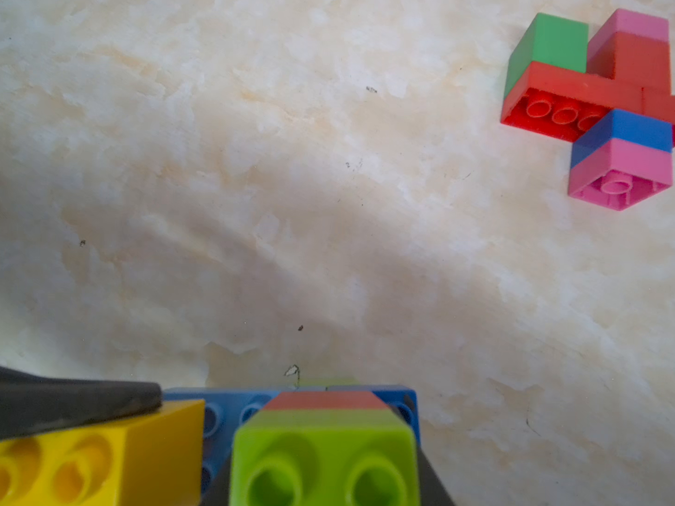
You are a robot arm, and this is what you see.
The red lego brick @ (558, 100) is located 8.3 inches from the end effector's fingertips.
From the viewpoint of this photo, the lime studded lego brick @ (323, 467) is 2.0 inches away.
